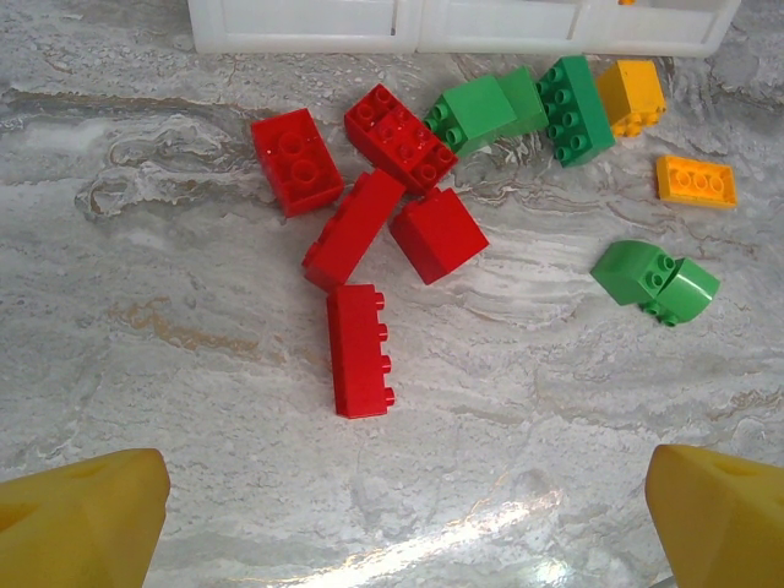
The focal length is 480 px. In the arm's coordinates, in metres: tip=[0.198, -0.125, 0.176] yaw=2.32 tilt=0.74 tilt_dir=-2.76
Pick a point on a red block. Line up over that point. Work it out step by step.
Red block: pixel (298, 164)
Spot straight below the gripper: (306, 435)
Offset right in the image ≈ -0.013 m
Offset up in the image ≈ 0.135 m
Image right, in the arm's axes = (cos(yaw), sin(yaw)) = (cos(2.32), sin(2.32)) = (-0.681, 0.732)
Image up, in the arm's axes = (-sin(yaw), cos(yaw)) = (-0.732, -0.681)
Move = offset right × image right + offset up × image up = -0.013 × (-0.681, 0.732) + 0.135 × (-0.732, -0.681) = (-0.090, -0.101) m
New position = tip + move = (0.198, -0.125) + (-0.090, -0.101) = (0.108, -0.226) m
Distance to move = √((-0.090)² + (-0.101)²) = 0.135 m
Lined up to begin with (within 0.02 m)? 0.135 ≥ 0.02, so no
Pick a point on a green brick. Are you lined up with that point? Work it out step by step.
Green brick: pixel (578, 129)
Spot straight below the gripper: (306, 435)
Offset right in the image ≈ 0.160 m
Offset up in the image ≈ 0.186 m
Image right, in the arm's axes = (cos(yaw), sin(yaw)) = (cos(2.32), sin(2.32)) = (-0.681, 0.732)
Image up, in the arm's axes = (-sin(yaw), cos(yaw)) = (-0.732, -0.681)
Move = offset right × image right + offset up × image up = 0.160 × (-0.681, 0.732) + 0.186 × (-0.732, -0.681) = (-0.245, -0.010) m
New position = tip + move = (0.198, -0.125) + (-0.245, -0.010) = (-0.047, -0.135) m
Distance to move = √((-0.245)² + (-0.010)²) = 0.245 m
Lined up (within 0.02 m)? 0.245 ≥ 0.02, so no
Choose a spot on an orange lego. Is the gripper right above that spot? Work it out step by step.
Orange lego: pixel (695, 183)
Spot straight below the gripper: (306, 435)
Offset right in the image ≈ 0.268 m
Offset up in the image ≈ 0.171 m
Image right, in the arm's axes = (cos(yaw), sin(yaw)) = (cos(2.32), sin(2.32)) = (-0.681, 0.732)
Image up, in the arm's axes = (-sin(yaw), cos(yaw)) = (-0.732, -0.681)
Move = offset right × image right + offset up × image up = 0.268 × (-0.681, 0.732) + 0.171 × (-0.732, -0.681) = (-0.308, 0.080) m
New position = tip + move = (0.198, -0.125) + (-0.308, 0.080) = (-0.110, -0.045) m
Distance to move = √((-0.308)² + 0.080²) = 0.318 m
Lined up (within 0.02 m)? 0.318 ≥ 0.02, so no
